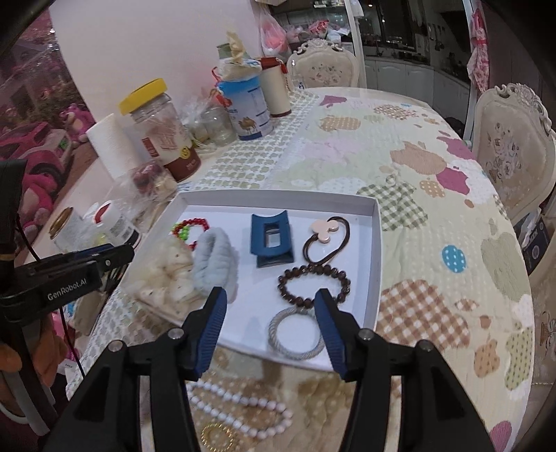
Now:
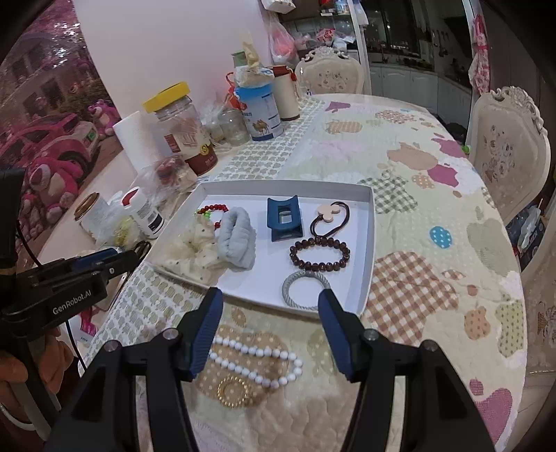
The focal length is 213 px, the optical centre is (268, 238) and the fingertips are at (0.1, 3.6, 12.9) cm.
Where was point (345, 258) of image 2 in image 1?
[344, 291]
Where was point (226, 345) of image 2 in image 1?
[208, 389]
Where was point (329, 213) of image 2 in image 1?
[325, 232]
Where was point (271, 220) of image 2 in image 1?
[255, 244]
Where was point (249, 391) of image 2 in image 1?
[235, 439]
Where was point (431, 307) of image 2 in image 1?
[441, 346]
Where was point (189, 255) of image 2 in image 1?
[164, 284]
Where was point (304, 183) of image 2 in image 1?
[295, 193]
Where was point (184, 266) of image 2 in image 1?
[157, 298]
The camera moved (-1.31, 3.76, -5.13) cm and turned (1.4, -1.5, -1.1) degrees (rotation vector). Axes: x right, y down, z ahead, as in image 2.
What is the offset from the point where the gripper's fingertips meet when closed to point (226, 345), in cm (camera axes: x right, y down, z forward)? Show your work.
In image 1: (208, 389)
Lens distortion: too large to triangulate
Depth ≈ 22.9 cm
Right of the camera ≈ -5.0 cm
Down from the camera ≈ 12.8 cm
From the fingertips = (right, down, depth) - fingertips = (-5.0, 12.8, 22.9) - (0.1, 3.6, 12.9) = (-5.1, 9.2, 10.0) cm
Between the fingers? no
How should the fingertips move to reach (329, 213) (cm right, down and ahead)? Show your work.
In image 1: (325, 232)
Lens distortion: small
Corrected for the turn = (325, 232) rotated by (-1.4, 1.5, 1.1) degrees = (331, 238)
Disparity in y = 238 - 213 = 25 px
Pixels from centre = 238 - 238 = 0 px
Depth = (focal length * move down - pixels from centre * move ahead) / disparity = (213 * 3.76 - 0 * (-5.13)) / 25 = (800.88 - 0) / 25 = 800.88 / 25 = 32.0 cm
Right of the camera ≈ 9.5 cm
Down from the camera ≈ -3.8 cm
From the fingertips = (right, down, depth) - fingertips = (9.5, -3.8, 32.0) - (0.1, 3.6, 12.9) = (9.4, -7.4, 19.1) cm
Between the fingers? no
